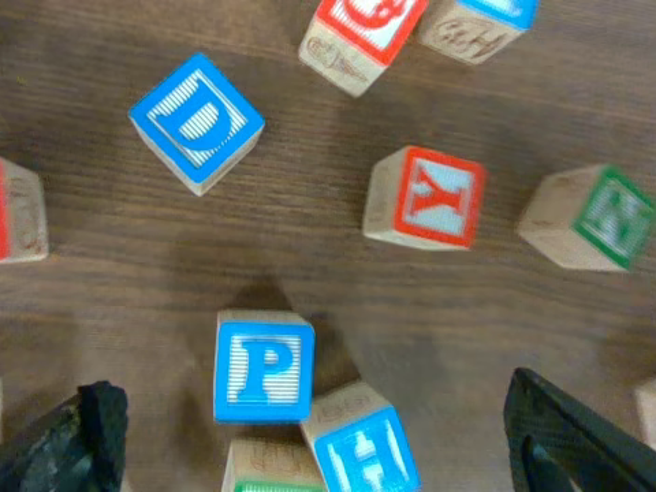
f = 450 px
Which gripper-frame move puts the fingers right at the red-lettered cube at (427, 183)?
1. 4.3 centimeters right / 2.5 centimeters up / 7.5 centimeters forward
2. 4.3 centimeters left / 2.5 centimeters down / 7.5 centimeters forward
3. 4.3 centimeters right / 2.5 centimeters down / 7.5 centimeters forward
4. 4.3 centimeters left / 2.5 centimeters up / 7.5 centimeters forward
1
